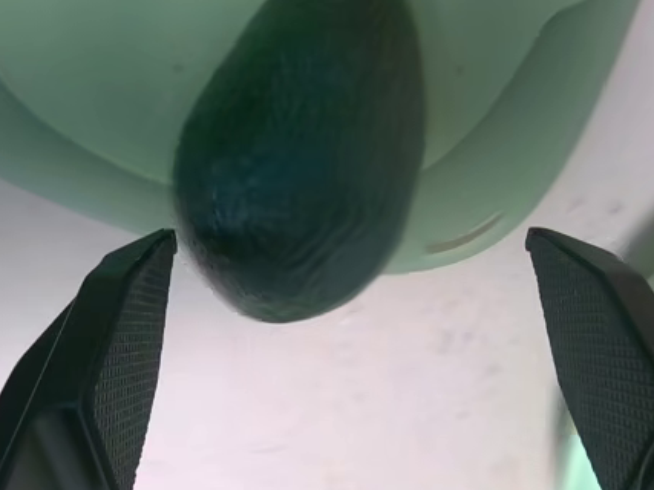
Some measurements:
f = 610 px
From the camera's viewpoint, the farther of the spot at pixel x=85, y=45 and the spot at pixel x=576, y=337 is the spot at pixel x=85, y=45.
From the camera's viewpoint, the farther of the spot at pixel x=114, y=48 and the spot at pixel x=245, y=377 is the spot at pixel x=245, y=377.
From the camera's viewpoint, the farther of the spot at pixel x=124, y=334 and the spot at pixel x=607, y=175 is the spot at pixel x=607, y=175.
The photo places the spot at pixel x=470, y=88 at a depth of 0.169 m.
The actual distance between the spot at pixel x=576, y=337 and the spot at pixel x=85, y=45 is close to 0.133 m.
